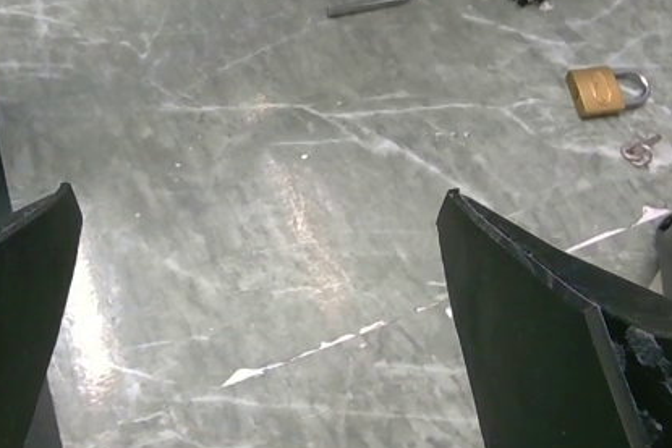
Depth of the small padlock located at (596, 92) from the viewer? 18.3in
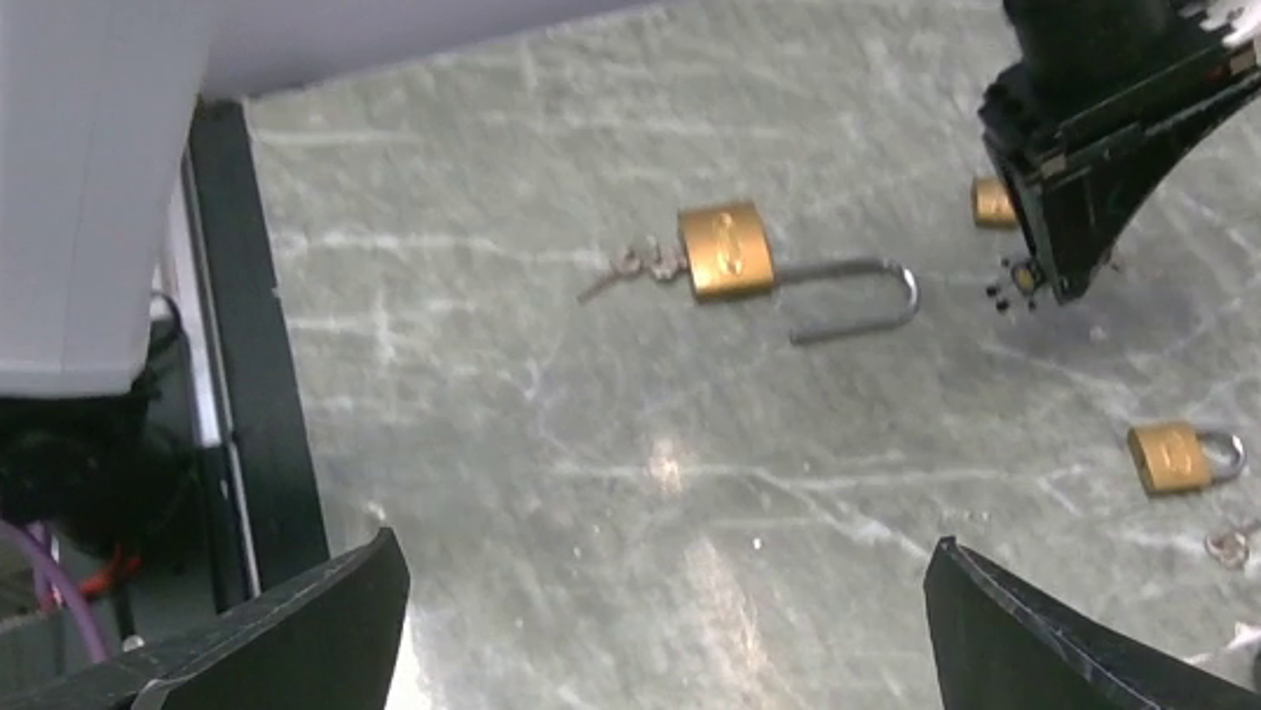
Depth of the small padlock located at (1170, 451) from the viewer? 18.8in
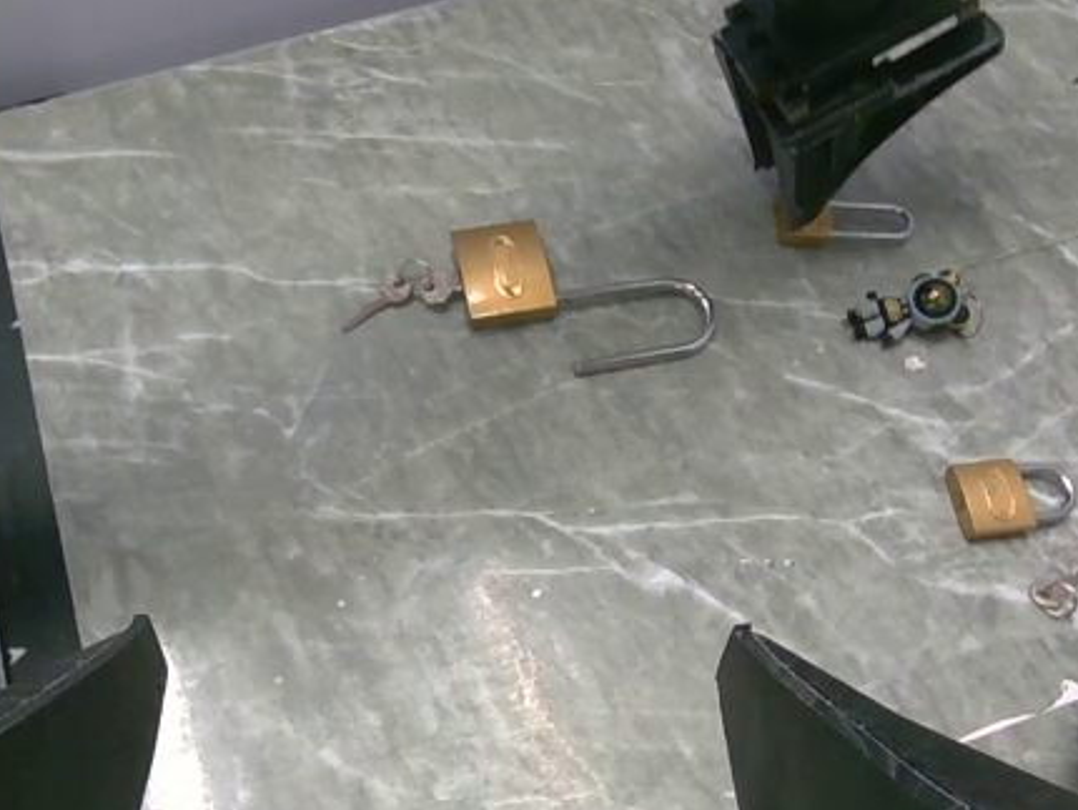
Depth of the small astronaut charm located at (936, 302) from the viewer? 19.5in
